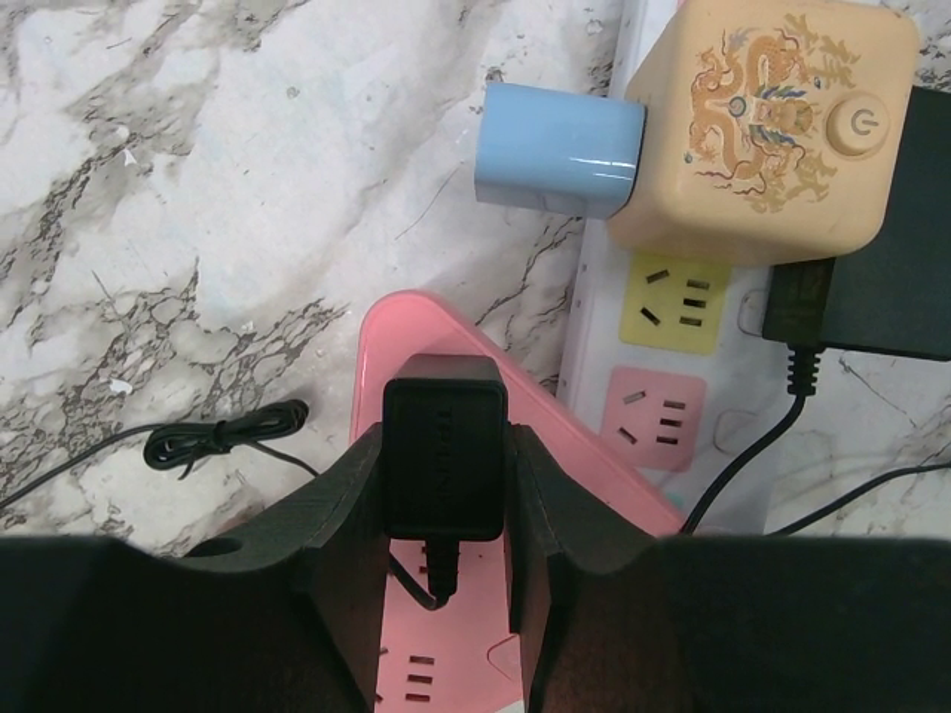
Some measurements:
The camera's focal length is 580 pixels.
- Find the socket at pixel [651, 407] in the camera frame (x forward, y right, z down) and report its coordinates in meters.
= [0.201, 0.059, 0.015]
